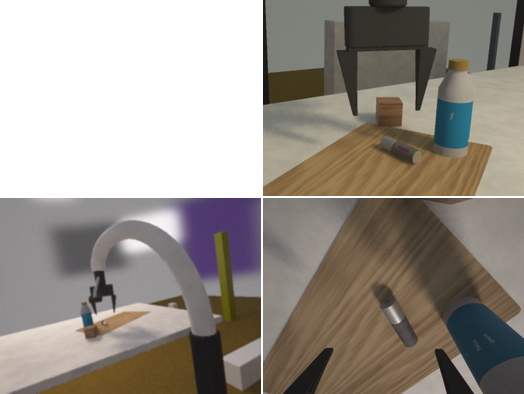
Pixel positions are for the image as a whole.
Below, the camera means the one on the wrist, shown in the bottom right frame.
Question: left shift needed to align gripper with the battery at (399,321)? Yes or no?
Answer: no

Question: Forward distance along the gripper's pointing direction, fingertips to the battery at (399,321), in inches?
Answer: 1.8 in

